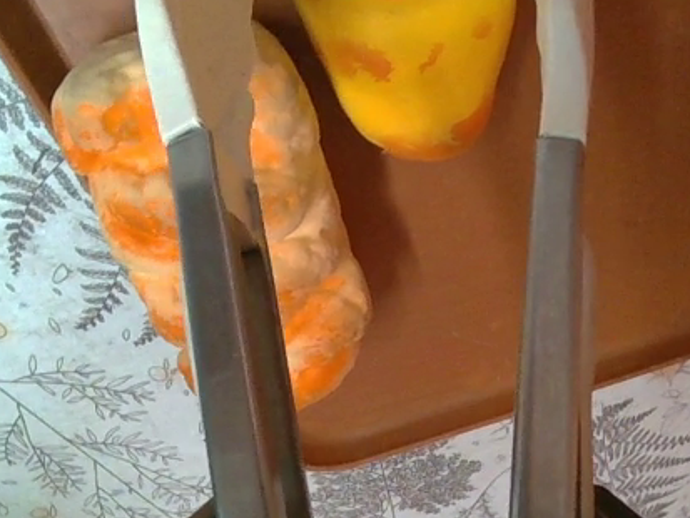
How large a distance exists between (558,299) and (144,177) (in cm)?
9.8

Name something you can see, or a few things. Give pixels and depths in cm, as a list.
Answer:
- orange roll [303, 229]: 16.4 cm

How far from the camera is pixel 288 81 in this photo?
14.5cm

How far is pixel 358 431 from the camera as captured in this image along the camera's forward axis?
10.90 inches

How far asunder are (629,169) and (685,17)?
50mm

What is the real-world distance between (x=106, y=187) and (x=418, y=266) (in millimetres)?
110

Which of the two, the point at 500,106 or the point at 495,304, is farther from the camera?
the point at 495,304

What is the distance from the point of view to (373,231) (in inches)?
8.46

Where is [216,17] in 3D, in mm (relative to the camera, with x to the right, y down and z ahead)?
(-21, -39, 110)

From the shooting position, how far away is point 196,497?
11.53 inches

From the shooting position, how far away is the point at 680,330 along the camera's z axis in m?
0.27

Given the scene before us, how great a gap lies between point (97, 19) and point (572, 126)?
126mm

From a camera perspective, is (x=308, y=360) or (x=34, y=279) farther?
(x=34, y=279)

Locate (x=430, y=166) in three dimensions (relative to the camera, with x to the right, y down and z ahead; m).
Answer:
(0.027, -0.029, 0.203)

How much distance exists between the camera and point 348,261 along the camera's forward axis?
18.3 cm

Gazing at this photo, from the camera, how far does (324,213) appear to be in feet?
0.55

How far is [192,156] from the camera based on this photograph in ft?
0.29

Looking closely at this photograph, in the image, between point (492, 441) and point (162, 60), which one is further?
point (492, 441)
